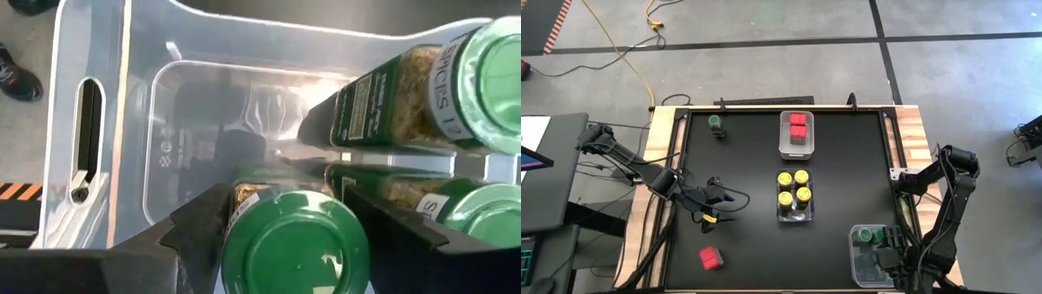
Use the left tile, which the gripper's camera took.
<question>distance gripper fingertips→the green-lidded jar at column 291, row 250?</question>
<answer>The green-lidded jar at column 291, row 250 is 0.037 m away.</answer>
